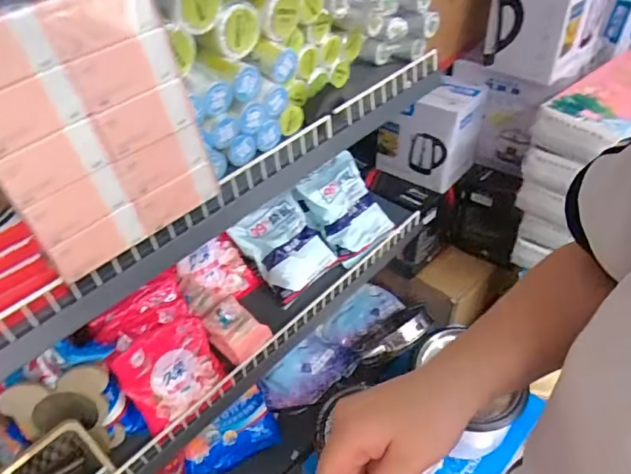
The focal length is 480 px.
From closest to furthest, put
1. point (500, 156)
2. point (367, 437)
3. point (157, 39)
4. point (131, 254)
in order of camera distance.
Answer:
point (367, 437), point (157, 39), point (131, 254), point (500, 156)

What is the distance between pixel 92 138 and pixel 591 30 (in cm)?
104.5

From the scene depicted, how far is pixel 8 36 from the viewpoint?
39.9 cm

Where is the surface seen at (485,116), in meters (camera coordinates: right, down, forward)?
(0.390, -0.277, 1.151)

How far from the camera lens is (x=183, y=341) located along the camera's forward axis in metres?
0.807

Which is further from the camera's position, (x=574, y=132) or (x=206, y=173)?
(x=574, y=132)

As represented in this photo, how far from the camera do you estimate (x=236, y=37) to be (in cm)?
67.3

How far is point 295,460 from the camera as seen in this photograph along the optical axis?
1.163 metres

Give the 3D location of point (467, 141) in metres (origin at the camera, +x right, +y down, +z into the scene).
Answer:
(0.360, -0.227, 1.182)

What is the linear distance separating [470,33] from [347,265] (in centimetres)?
59.8

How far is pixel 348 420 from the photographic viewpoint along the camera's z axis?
322 mm

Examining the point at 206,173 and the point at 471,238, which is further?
the point at 471,238

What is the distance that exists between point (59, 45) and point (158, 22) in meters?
0.102

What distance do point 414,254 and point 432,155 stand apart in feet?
0.848

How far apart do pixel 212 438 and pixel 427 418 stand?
2.842 feet

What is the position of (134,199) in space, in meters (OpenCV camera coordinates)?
(-0.207, -0.043, 0.537)

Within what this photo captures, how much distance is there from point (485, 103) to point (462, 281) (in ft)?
1.513

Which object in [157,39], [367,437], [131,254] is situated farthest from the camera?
[131,254]

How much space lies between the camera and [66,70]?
1.436ft

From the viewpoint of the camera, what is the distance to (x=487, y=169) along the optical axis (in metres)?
1.270

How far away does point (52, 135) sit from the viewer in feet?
1.489

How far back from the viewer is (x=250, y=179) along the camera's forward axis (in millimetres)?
687
